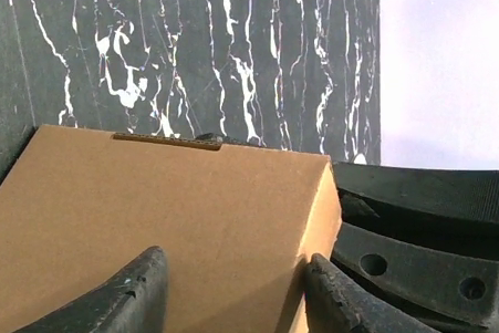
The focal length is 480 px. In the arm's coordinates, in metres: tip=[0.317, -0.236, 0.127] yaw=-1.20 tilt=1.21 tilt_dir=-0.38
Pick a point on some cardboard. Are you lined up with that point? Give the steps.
Cardboard: at (104, 195)
Where the gripper would land, going straight down: (4, 225)
Gap right in the picture: about 0.000 m
Gap up in the picture: about 0.017 m
Picture right, in the arm's axes = (cos(yaw), sin(yaw)) = (cos(-1.20), sin(-1.20)) = (0.362, -0.932)
Picture up, in the arm's axes = (-sin(yaw), cos(yaw)) = (0.932, 0.362)
Move = gap right * picture right + gap up * picture up = 0.000 * (0.362, -0.932) + 0.017 * (0.932, 0.362) = (0.016, 0.006) m
Goal = tip + move = (0.317, -0.236) + (0.016, 0.006) = (0.333, -0.230) m
Length of the move = sqrt(0.016^2 + 0.006^2) = 0.017 m
Lined up (within 0.02 m)? 0.017 < 0.02, so yes
